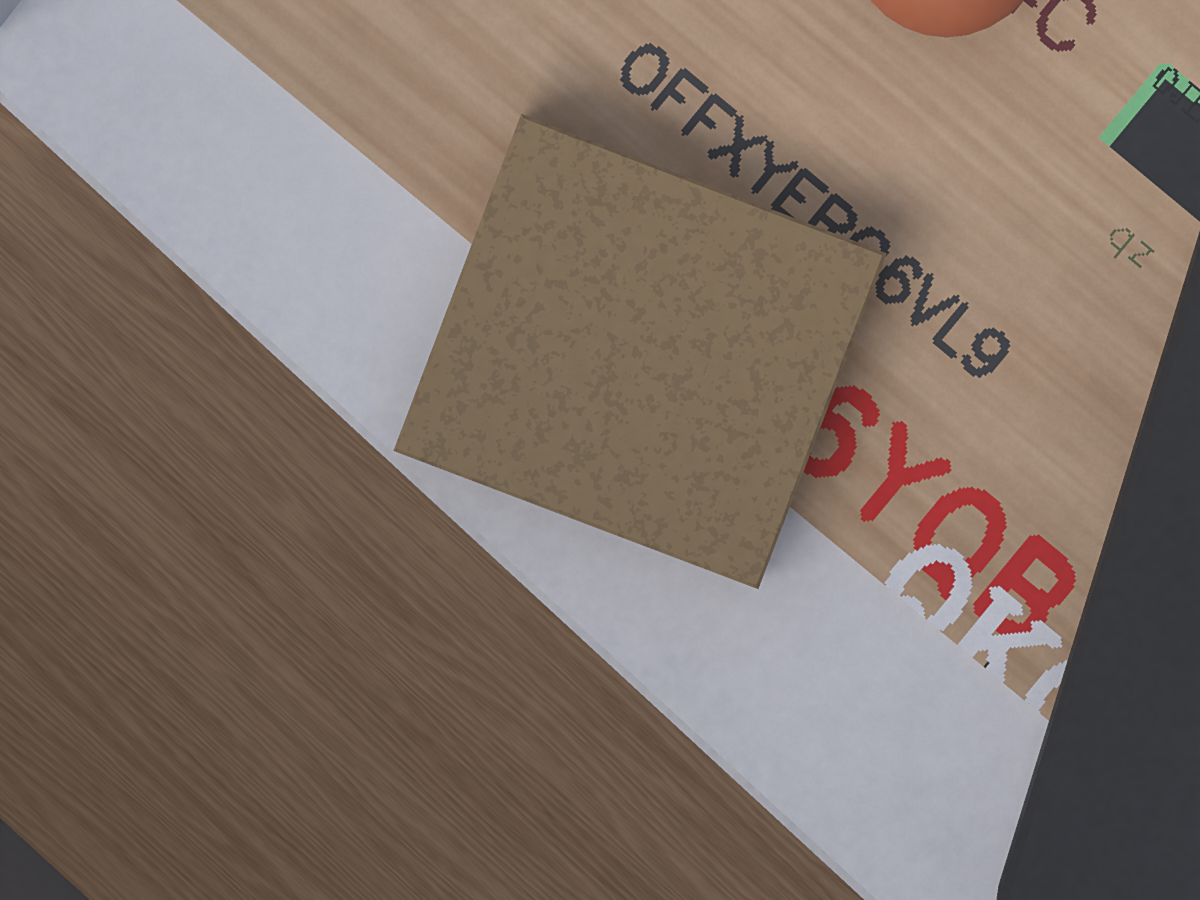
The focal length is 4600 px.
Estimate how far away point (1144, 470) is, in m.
1.028
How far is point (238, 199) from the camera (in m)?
1.033
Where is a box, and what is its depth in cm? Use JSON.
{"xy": [639, 351], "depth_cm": 101.0}
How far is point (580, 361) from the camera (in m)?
1.010
